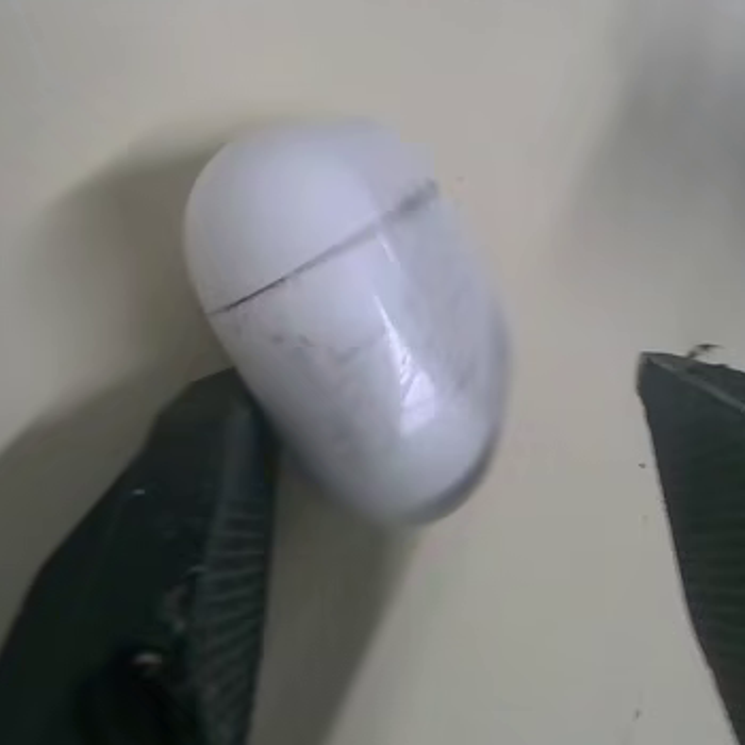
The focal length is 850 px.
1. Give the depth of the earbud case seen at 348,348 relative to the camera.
8.2 cm.
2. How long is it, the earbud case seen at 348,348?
4.3 cm.
